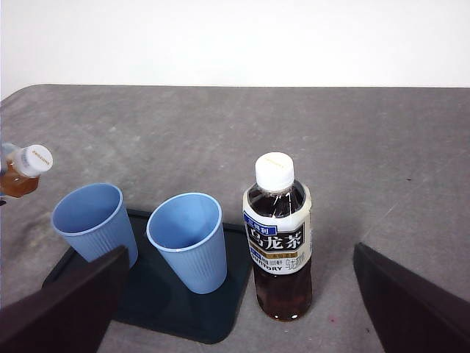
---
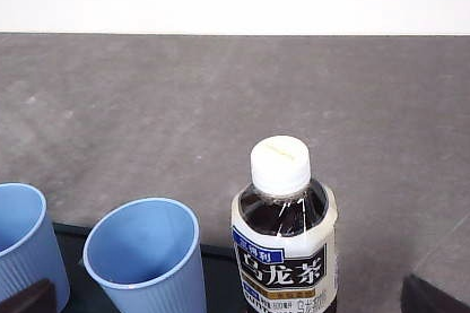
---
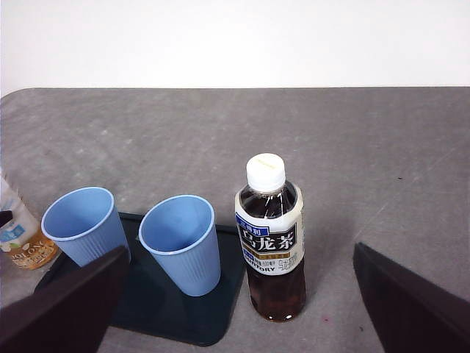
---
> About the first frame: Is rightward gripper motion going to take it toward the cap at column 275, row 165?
Yes
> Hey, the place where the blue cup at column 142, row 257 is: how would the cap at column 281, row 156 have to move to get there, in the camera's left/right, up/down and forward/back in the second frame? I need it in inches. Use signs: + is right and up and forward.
[-3.8, -3.0, +5.9]
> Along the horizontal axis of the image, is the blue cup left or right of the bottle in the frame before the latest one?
left
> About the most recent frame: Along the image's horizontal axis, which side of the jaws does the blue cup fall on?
left
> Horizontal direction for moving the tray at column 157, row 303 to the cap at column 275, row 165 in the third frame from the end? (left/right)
right
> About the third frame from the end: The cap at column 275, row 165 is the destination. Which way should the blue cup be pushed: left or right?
right
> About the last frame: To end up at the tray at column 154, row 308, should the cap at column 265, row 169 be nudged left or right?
left
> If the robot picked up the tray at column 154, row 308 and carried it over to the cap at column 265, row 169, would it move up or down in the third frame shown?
up
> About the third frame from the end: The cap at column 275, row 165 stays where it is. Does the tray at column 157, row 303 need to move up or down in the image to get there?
up
